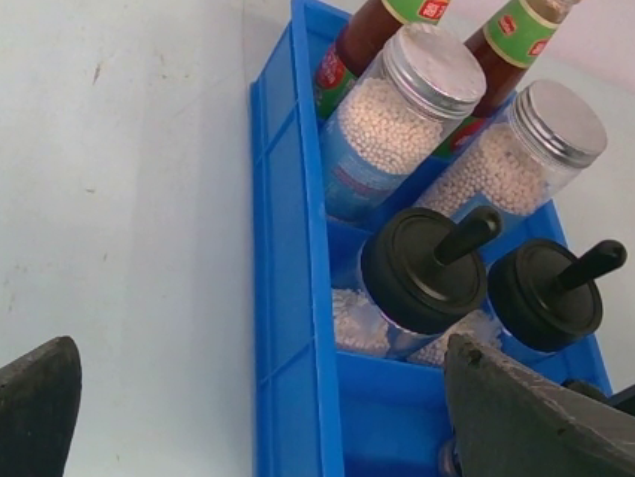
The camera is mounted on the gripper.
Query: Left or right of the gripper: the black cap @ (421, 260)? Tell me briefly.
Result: Easy: right.
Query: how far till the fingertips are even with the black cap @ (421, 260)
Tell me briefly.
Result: 12.4 cm.
